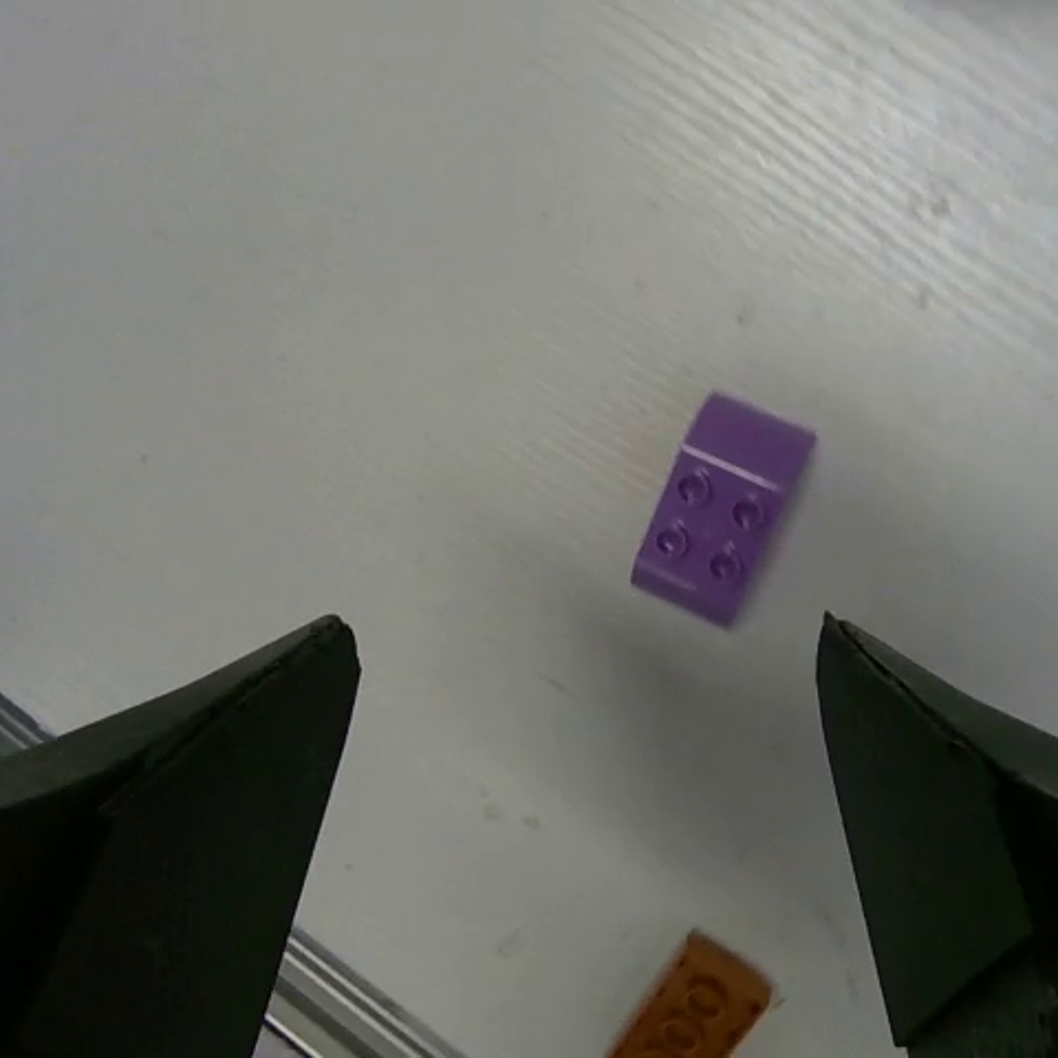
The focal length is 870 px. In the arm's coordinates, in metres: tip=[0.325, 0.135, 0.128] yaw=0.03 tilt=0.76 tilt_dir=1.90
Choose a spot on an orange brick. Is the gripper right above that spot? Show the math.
Orange brick: pixel (706, 1001)
Where the gripper would land: (692, 547)
Gap right in the image ≈ 0.004 m
Gap up in the image ≈ -0.156 m
Image right, in the arm's axes = (cos(yaw), sin(yaw)) = (cos(0.03), sin(0.03)) = (1.000, 0.030)
Image up, in the arm's axes = (-sin(yaw), cos(yaw)) = (-0.030, 1.000)
Move = gap right × image right + gap up × image up = 0.004 × (1.000, 0.030) + (-0.156) × (-0.030, 1.000) = (0.009, -0.156) m
Goal = tip + move = (0.325, 0.135) + (0.009, -0.156) = (0.334, -0.021) m
Length of the move = √(0.009² + (-0.156)²) = 0.156 m
Lined up (within 0.02 m)? 0.156 ≥ 0.02, so no
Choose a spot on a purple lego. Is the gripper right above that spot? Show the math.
Purple lego: pixel (741, 461)
Where the gripper would land: (692, 547)
Gap right in the image ≈ 0.013 m
Gap up in the image ≈ 0.024 m
Image right, in the arm's axes = (cos(yaw), sin(yaw)) = (cos(0.03), sin(0.03)) = (1.000, 0.030)
Image up, in the arm's axes = (-sin(yaw), cos(yaw)) = (-0.030, 1.000)
Move = gap right × image right + gap up × image up = 0.013 × (1.000, 0.030) + 0.024 × (-0.030, 1.000) = (0.012, 0.024) m
Goal = tip + move = (0.325, 0.135) + (0.012, 0.024) = (0.337, 0.159) m
Length of the move = √(0.012² + 0.024²) = 0.027 m
Lined up (within 0.02 m)? 0.027 ≥ 0.02, so no
